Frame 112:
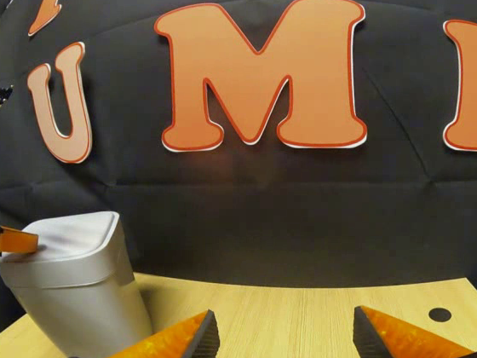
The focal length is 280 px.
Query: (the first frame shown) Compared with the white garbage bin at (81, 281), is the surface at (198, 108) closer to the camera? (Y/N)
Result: N
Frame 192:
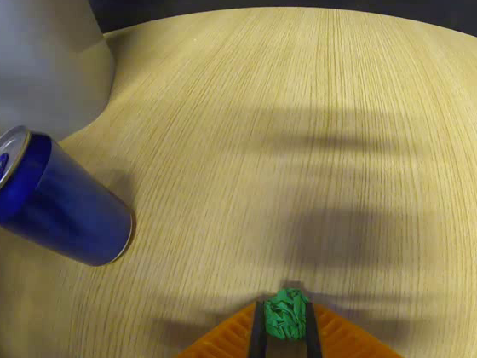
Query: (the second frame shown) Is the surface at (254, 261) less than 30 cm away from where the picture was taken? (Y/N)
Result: Y
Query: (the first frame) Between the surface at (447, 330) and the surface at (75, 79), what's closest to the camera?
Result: I'd say the surface at (447, 330).
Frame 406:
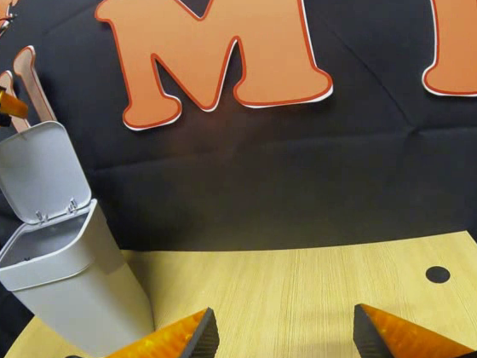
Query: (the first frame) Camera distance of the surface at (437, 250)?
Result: That's 43.1 cm.
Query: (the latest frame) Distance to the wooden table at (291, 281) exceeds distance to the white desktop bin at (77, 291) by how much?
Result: The wooden table at (291, 281) is farther by 21.0 cm.
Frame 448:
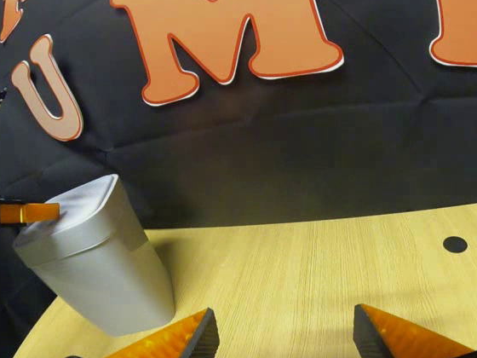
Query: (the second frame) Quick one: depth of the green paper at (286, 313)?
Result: Estimated at 11.1 cm.
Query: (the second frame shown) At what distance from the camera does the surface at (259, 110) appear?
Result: Maybe 20.0 cm.
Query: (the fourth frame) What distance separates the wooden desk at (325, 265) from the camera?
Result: The wooden desk at (325, 265) sits about 51.5 cm away.
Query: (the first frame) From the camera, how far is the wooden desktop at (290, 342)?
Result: It's about 38.5 cm away.
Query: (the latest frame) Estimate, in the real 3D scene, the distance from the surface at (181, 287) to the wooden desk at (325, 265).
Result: Straight line: 32.7 cm.
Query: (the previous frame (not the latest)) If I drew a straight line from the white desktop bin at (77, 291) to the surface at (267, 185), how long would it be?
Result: It comes to 39.8 cm.
